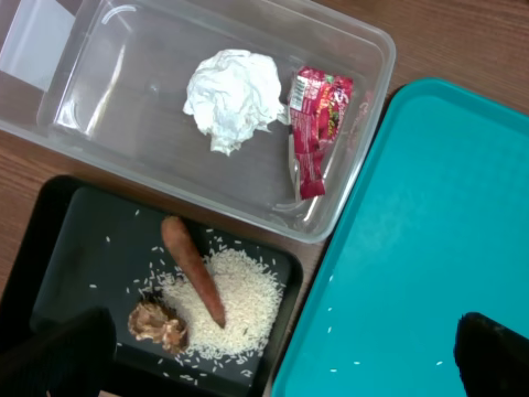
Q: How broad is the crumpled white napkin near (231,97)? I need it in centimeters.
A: roughly 9.2 centimeters
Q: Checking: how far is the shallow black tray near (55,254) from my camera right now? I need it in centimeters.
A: roughly 38.1 centimeters
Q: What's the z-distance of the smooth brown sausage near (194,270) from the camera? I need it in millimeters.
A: roughly 363 millimeters
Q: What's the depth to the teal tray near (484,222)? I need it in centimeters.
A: roughly 39.7 centimeters
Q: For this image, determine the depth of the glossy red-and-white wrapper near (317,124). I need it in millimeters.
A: roughly 372 millimeters
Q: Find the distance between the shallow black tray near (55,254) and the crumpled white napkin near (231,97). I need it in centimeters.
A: roughly 25.4 centimeters
